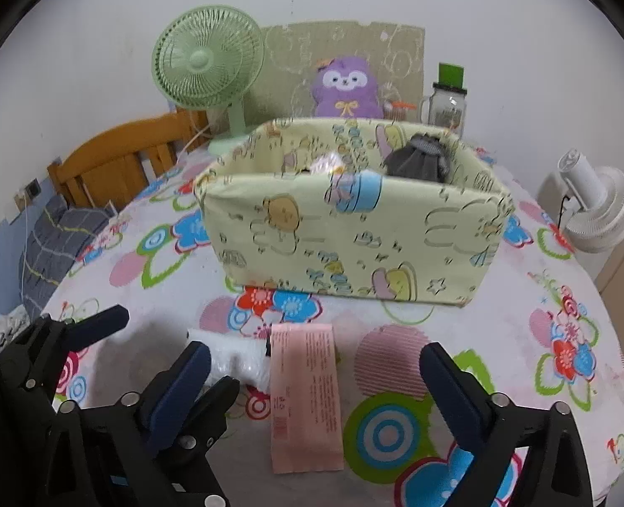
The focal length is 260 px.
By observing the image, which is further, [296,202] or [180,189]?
[180,189]

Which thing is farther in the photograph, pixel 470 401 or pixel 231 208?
pixel 231 208

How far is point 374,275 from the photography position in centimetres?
16.5

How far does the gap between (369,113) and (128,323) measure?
511 mm

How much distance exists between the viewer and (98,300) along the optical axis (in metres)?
0.21

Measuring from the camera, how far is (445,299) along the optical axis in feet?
0.56

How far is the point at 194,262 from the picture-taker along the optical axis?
239 millimetres

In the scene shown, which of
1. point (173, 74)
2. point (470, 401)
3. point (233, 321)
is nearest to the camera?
point (470, 401)

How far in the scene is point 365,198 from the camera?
5.03 inches

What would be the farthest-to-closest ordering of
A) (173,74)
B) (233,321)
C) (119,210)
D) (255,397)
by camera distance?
(119,210), (173,74), (233,321), (255,397)

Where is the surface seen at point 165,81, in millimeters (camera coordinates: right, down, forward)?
(-273, -330, 346)

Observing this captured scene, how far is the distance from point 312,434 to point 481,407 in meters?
0.09

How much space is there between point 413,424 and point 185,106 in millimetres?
561

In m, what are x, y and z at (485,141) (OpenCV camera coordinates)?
(0.454, -0.306, 0.522)

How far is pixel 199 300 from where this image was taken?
7.88 inches

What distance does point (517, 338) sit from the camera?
14.5 cm

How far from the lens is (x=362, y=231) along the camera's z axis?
0.14 m

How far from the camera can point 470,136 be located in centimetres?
52.5

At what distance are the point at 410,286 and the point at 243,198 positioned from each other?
121 mm

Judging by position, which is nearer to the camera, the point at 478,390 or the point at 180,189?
the point at 478,390

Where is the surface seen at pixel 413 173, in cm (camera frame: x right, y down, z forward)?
(9.0, -7.2, 20.9)

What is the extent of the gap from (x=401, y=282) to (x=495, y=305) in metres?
0.09

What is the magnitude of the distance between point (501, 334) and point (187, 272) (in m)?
0.28
